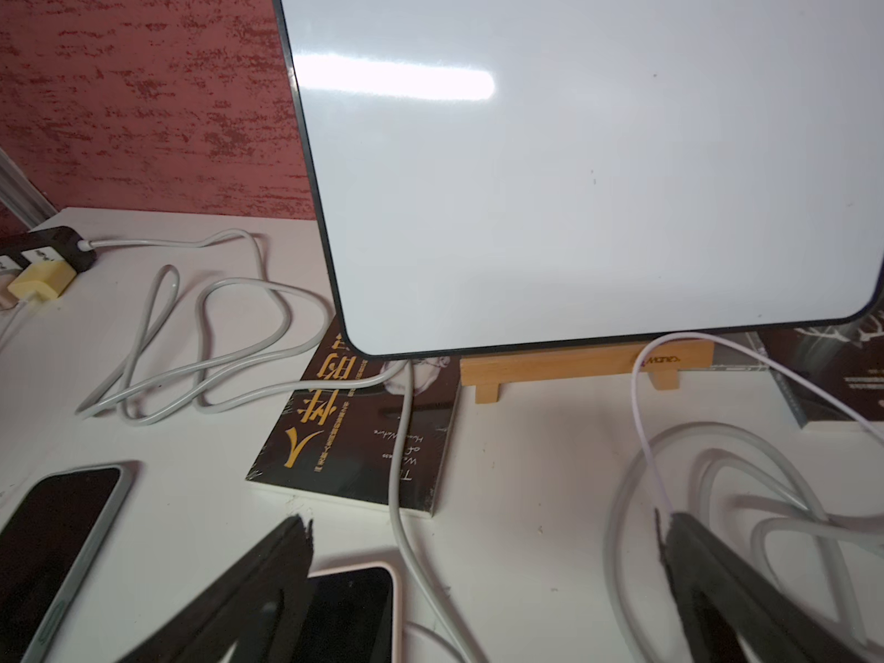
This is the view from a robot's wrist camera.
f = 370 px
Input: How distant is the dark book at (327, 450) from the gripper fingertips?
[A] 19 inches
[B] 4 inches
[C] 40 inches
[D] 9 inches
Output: D
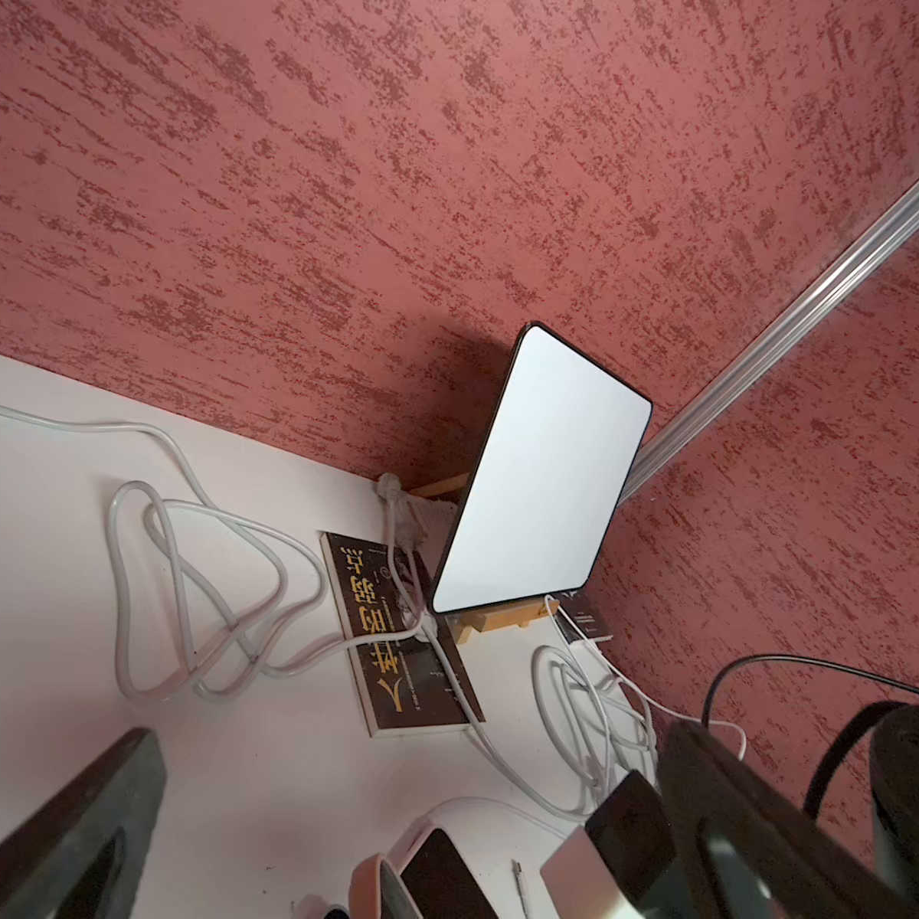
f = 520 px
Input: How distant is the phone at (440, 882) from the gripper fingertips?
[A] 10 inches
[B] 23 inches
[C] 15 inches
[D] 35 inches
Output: C
